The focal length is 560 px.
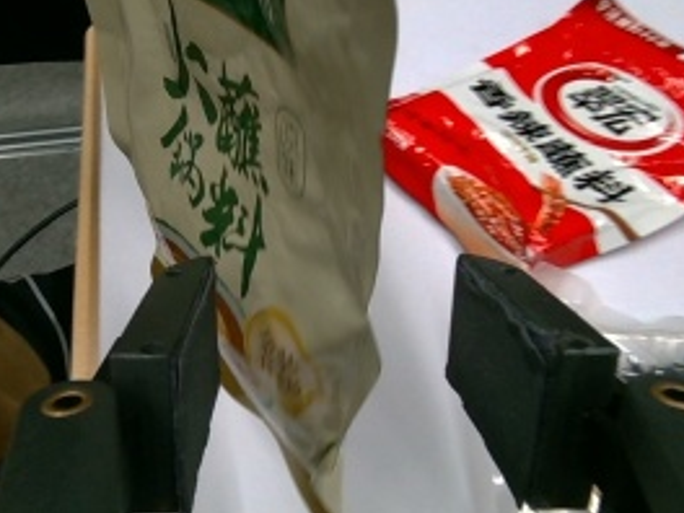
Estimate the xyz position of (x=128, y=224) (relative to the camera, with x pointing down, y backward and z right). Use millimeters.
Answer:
(-17, -279, -109)

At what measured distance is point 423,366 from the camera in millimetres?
245

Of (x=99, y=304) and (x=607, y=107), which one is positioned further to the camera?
(x=607, y=107)

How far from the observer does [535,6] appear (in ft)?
1.413

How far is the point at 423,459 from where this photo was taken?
0.726ft

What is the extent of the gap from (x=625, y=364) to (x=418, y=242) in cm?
10.4

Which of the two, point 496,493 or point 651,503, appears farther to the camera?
point 496,493

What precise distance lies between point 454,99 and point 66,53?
3.878 feet

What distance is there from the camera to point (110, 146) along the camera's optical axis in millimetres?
312

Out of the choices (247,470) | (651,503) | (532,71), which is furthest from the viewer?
(532,71)

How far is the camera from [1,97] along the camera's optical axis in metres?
1.280

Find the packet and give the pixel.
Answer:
[257, 143]

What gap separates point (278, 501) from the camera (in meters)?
0.207

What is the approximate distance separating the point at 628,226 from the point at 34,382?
1.034 feet

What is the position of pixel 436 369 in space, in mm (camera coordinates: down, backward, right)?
(48, -245, 40)

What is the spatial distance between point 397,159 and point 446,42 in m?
0.138

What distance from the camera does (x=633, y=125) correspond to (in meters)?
0.335

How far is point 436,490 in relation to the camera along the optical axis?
8.45 inches
